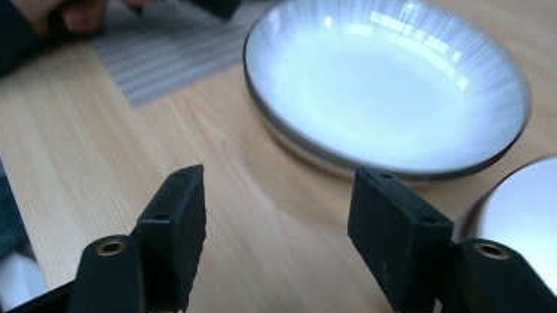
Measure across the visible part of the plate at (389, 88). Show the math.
Actual span ~ 17.2 cm
Edge pixels: (250, 89), (528, 89)
Span in pixels = 528 - 250 = 278 px
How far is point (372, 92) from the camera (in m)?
0.24
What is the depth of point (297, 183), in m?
0.20
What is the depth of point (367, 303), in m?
0.16
